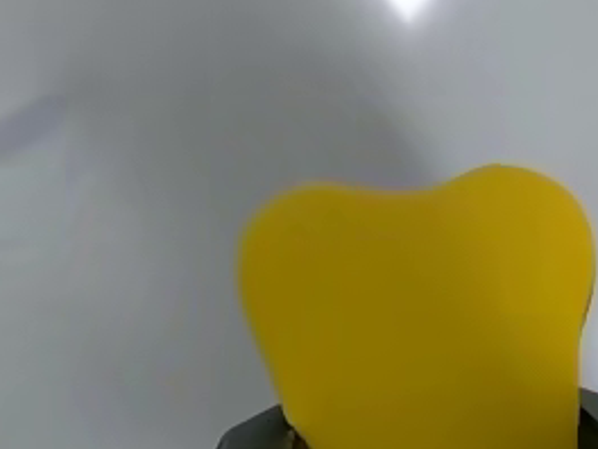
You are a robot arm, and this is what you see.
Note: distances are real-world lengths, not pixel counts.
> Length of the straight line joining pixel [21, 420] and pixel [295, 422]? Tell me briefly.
Approximately 0.104 metres.
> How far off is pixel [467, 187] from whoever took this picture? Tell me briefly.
It's 0.092 metres away.
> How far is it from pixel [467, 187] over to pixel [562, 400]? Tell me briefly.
That's roughly 0.024 metres.
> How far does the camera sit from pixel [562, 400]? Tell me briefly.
Looks like 0.082 metres.
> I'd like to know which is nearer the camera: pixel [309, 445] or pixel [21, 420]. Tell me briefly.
Looks like pixel [309, 445].
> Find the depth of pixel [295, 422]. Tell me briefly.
Pixel [295, 422] sits about 0.083 metres away.
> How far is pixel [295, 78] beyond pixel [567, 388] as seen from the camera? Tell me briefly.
Close to 0.083 metres.
